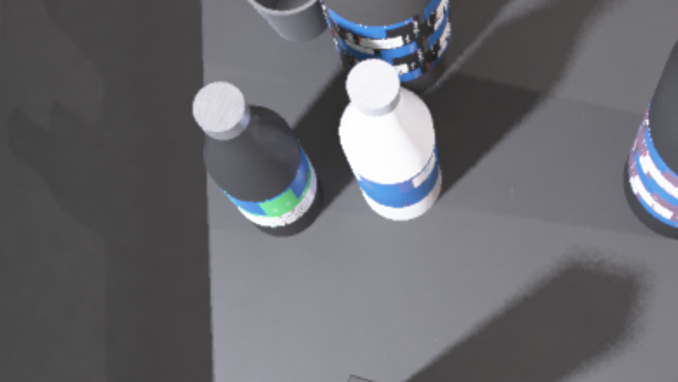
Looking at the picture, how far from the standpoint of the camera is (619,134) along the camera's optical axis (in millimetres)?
908

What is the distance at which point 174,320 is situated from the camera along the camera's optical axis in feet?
4.155

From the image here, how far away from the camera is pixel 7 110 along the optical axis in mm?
849

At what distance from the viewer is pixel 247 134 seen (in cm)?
72.9

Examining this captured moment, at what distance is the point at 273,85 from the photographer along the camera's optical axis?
950 millimetres

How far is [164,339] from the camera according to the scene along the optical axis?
3.998 feet

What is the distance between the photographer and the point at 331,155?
93.2 centimetres

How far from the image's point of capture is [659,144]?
28.76 inches

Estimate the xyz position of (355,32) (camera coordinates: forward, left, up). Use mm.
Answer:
(805, -11, 105)
